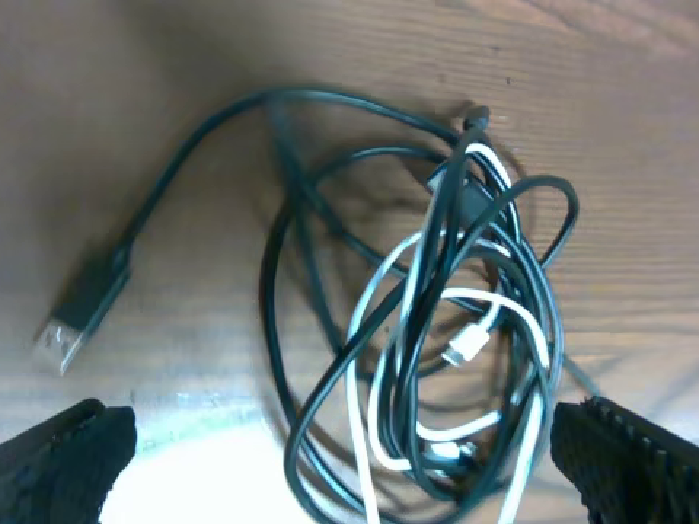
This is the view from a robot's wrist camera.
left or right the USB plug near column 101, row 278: left
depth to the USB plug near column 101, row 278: 16.8 centimeters
